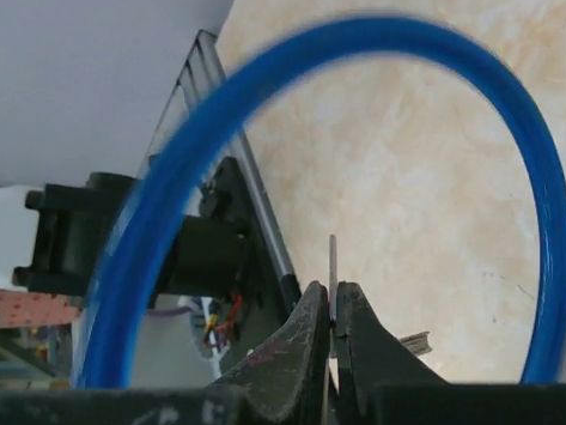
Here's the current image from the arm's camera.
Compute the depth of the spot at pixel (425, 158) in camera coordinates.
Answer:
27.4 cm
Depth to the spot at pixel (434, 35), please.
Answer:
14.5 cm
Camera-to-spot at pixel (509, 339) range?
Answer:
21.3 cm
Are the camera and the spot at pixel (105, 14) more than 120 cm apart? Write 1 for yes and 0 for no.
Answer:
0
